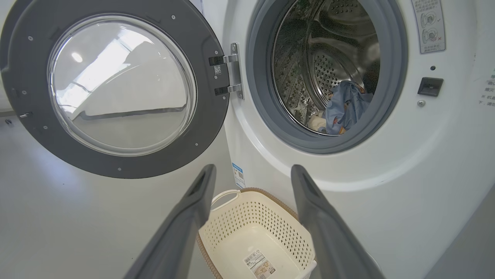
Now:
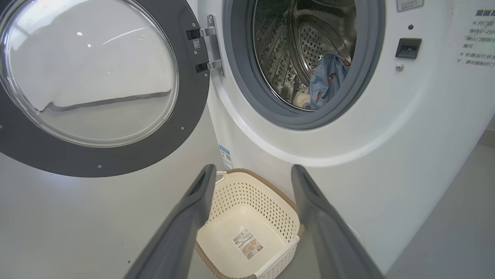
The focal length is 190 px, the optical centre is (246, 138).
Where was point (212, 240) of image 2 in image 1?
[224, 259]
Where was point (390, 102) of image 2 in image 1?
[412, 134]
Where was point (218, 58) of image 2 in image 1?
[238, 82]
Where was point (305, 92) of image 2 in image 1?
[320, 116]
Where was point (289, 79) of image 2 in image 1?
[302, 101]
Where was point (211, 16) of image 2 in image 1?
[234, 44]
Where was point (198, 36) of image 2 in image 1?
[220, 62]
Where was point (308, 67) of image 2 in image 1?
[321, 91]
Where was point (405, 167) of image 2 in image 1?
[426, 197]
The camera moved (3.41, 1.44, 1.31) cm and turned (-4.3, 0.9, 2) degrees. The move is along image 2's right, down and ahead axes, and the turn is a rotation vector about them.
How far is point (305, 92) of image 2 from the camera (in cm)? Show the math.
Same point in image 1: (320, 116)
Lens distortion: small
Corrected for the turn = (320, 116) rotated by (4.3, -0.9, -2) degrees = (316, 99)
Parallax in x = 316 − 305 = 11 px
Pixels from centre = 316 − 246 = 70 px
Depth = (focal length × move right − pixels from centre × move ahead) ÷ parallax = (190 × 3.41 − 70 × 1.31) ÷ 11 = (647.9 − 91.7) ÷ 11 = 556.2 ÷ 11 = 50.6 cm
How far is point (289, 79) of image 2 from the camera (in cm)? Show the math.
Same point in image 1: (302, 101)
Lens distortion: small
Corrected for the turn = (302, 101) rotated by (4.3, -0.9, -2) degrees = (298, 84)
Parallax in x = 298 − 289 = 9 px, too small to triangulate
Depth by eye ≈ 57.0 cm
